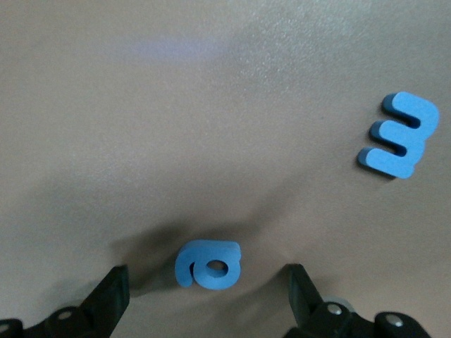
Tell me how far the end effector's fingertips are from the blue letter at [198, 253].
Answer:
approx. 37 millimetres
